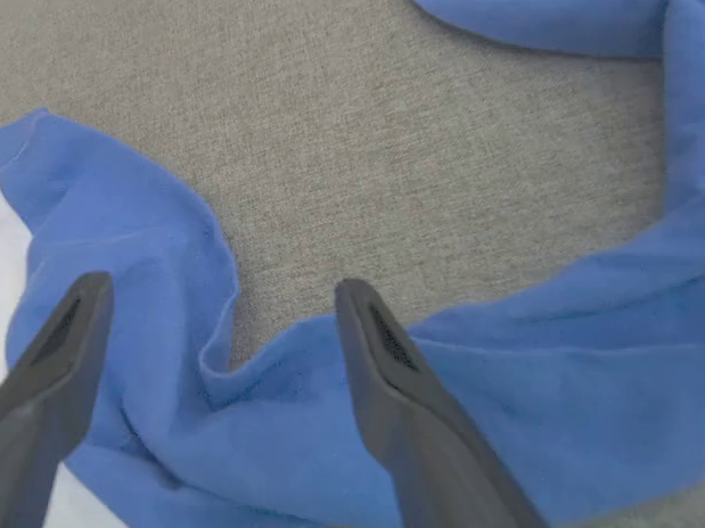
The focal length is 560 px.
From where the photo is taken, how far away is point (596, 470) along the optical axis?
0.126 meters

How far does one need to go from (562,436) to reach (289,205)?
0.093 meters

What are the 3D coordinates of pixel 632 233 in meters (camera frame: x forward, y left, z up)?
(0.154, -0.065, 0.008)

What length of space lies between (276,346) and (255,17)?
0.141 metres

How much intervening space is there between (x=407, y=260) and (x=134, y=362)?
7.9 centimetres

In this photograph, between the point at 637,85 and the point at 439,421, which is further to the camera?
the point at 637,85

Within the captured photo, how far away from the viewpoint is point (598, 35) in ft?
0.544

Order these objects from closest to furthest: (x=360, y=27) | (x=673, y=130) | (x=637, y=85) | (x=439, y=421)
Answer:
(x=439, y=421), (x=673, y=130), (x=637, y=85), (x=360, y=27)

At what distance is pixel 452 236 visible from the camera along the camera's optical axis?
0.162 meters

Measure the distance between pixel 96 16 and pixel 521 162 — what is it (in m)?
0.208

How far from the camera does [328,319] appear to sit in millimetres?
142

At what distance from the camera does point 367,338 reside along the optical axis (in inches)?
3.70

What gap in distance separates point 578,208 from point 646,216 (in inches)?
0.56

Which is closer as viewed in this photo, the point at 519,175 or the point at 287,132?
the point at 519,175

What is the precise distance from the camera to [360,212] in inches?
6.70

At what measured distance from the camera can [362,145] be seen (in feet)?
0.587

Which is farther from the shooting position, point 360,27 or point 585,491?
point 360,27

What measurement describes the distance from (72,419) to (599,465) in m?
0.101

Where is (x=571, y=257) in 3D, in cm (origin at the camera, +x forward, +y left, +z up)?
(15.5, -5.2, 0.2)

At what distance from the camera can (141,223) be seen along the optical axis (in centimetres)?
18.0

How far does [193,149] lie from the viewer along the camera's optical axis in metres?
0.195

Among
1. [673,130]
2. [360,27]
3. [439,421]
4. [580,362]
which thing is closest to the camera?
[439,421]

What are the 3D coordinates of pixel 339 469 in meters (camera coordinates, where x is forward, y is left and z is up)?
(0.127, 0.003, -0.044)
